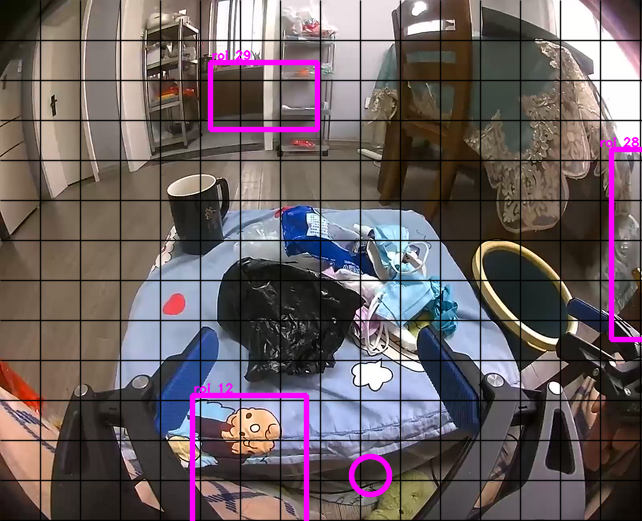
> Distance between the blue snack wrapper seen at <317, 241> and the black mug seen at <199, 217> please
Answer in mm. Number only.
186
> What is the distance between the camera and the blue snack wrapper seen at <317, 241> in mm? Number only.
294
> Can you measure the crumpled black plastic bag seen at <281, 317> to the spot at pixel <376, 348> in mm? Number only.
123
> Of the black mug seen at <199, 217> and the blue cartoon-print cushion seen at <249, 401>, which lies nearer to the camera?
blue cartoon-print cushion
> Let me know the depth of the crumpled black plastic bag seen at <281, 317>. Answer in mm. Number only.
228
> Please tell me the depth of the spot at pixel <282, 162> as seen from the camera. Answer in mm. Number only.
1421
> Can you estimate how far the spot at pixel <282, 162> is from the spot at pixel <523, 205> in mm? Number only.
1322
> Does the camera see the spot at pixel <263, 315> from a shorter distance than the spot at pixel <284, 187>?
yes
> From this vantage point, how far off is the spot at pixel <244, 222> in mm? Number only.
436
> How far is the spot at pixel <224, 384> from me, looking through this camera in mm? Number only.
220
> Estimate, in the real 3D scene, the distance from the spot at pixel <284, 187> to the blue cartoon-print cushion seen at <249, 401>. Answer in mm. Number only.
1063
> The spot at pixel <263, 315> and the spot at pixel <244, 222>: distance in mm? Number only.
255
